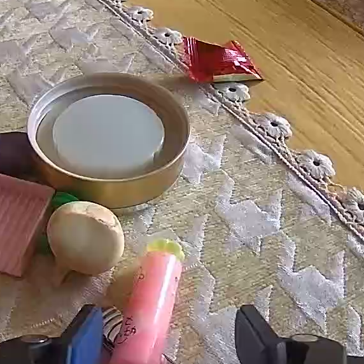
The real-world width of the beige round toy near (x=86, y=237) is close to 3.0 centimeters.
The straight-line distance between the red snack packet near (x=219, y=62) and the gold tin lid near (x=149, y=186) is 10.9 centimeters.
